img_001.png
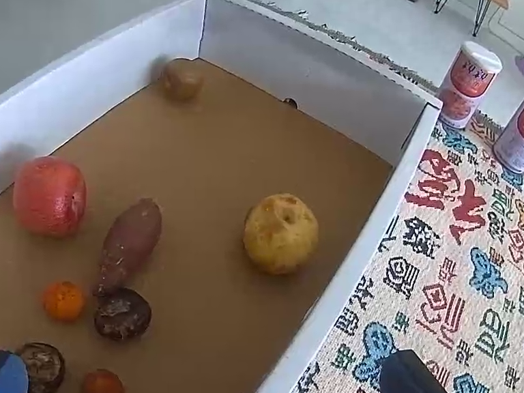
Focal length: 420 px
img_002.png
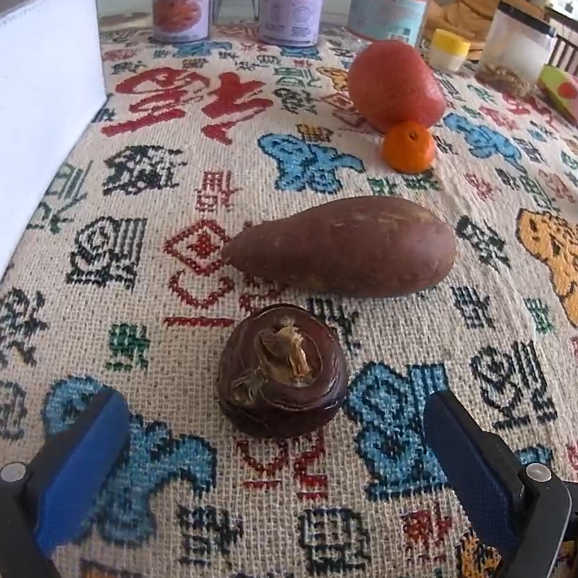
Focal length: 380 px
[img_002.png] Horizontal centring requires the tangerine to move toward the left.
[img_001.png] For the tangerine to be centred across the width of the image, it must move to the right.
